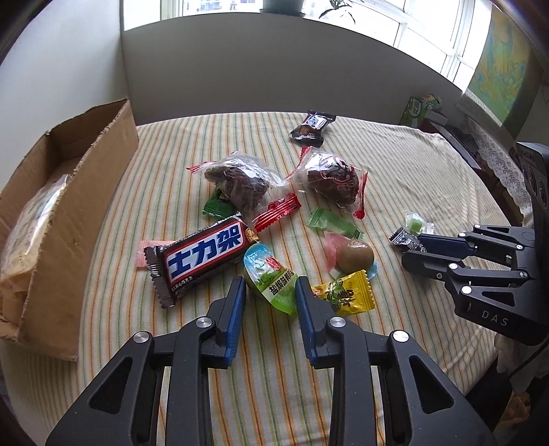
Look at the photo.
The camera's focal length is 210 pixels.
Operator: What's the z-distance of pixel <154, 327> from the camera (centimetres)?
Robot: 10.7 centimetres.
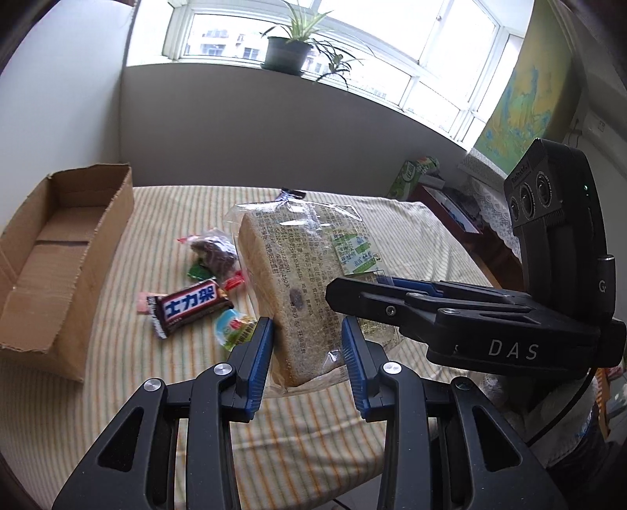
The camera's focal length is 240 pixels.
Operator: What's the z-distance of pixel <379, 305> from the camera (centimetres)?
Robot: 10.4 centimetres.
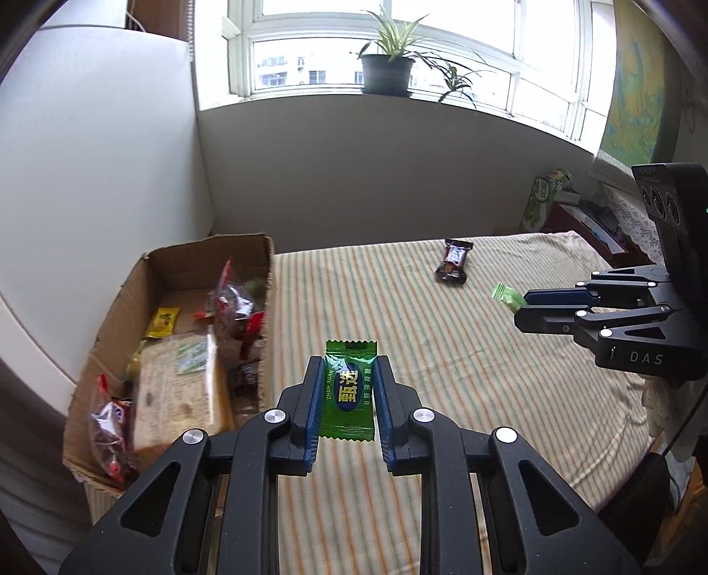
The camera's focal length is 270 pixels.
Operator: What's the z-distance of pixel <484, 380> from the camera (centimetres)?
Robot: 22.4 centimetres.
